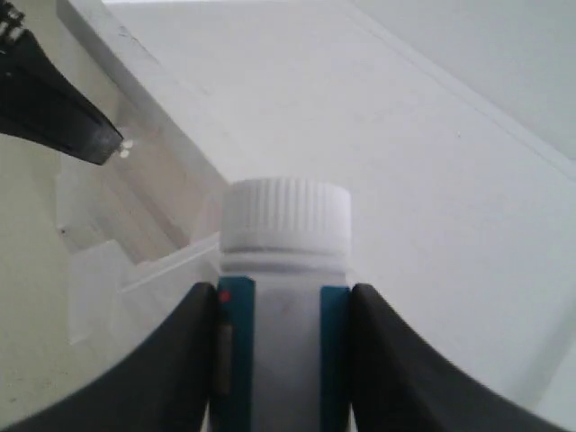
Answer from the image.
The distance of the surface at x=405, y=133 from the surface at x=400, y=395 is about 23 centimetres.
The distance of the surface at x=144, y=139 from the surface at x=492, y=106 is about 26 centimetres.
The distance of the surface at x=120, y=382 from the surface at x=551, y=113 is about 35 centimetres.
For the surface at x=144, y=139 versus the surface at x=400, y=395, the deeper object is the surface at x=144, y=139.
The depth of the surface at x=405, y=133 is 28 centimetres.
